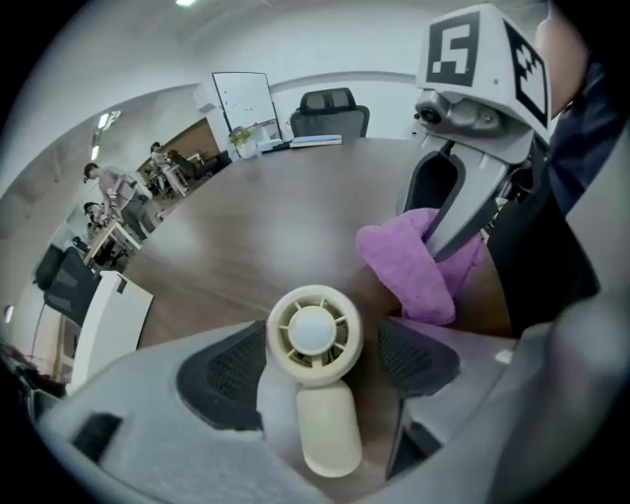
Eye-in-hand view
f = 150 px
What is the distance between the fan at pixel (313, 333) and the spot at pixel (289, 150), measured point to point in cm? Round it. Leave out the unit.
66

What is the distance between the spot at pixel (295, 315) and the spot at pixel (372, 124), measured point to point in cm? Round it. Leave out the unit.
321

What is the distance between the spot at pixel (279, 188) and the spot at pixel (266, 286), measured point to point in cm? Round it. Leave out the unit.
24

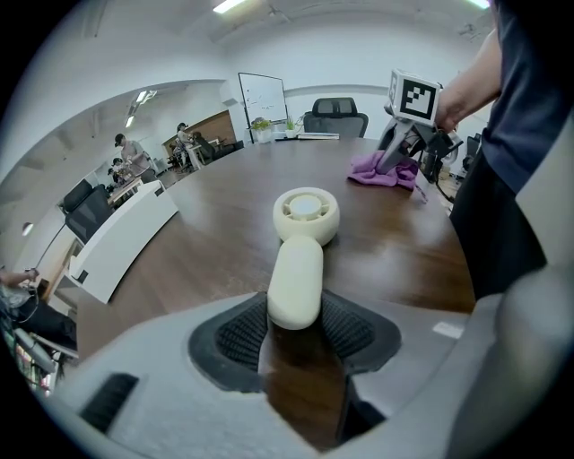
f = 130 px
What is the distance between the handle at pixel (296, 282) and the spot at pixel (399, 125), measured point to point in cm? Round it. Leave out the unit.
31

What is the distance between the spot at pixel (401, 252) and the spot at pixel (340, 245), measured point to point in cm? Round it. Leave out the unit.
7

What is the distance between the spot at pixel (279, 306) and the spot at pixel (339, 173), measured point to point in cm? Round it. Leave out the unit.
29

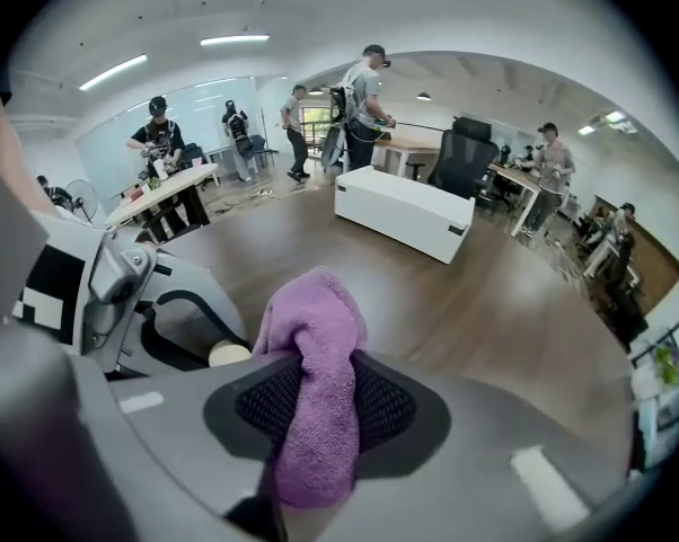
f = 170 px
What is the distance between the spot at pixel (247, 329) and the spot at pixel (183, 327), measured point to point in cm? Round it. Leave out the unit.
10

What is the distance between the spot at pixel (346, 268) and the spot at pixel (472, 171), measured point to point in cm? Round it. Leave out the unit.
164

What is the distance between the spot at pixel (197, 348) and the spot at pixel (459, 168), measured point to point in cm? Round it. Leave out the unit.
188

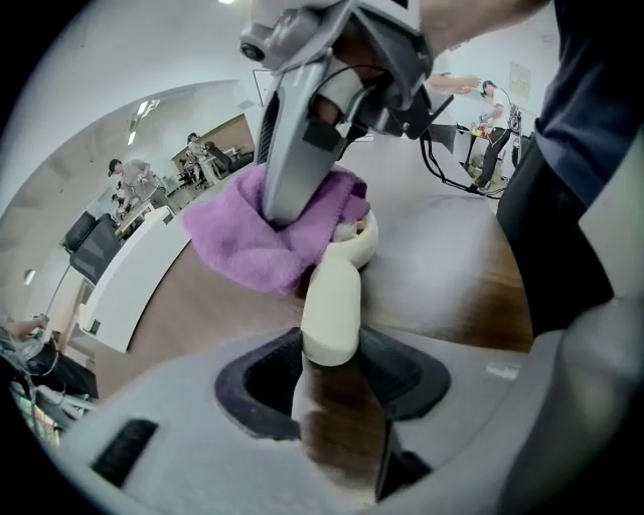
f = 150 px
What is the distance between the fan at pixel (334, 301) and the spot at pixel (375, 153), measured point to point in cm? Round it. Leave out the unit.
48

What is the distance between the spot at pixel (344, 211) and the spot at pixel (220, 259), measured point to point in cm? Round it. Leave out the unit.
9

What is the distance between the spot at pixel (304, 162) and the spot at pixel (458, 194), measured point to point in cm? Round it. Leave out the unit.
29

